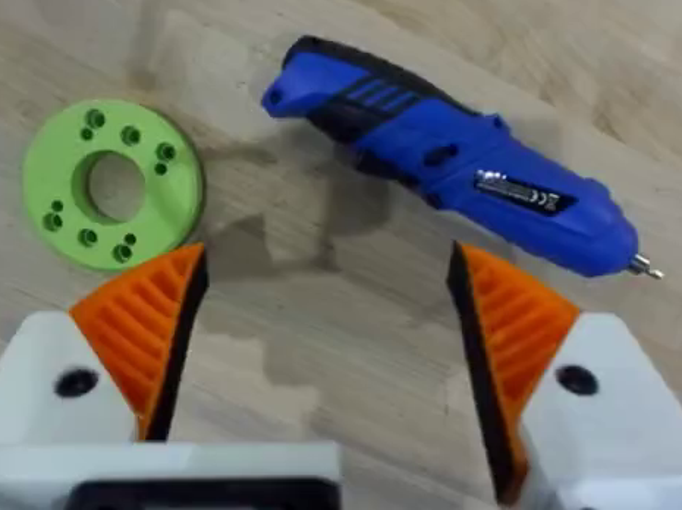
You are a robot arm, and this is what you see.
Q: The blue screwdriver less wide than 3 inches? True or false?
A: True
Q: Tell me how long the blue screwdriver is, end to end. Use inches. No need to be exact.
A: 7 inches
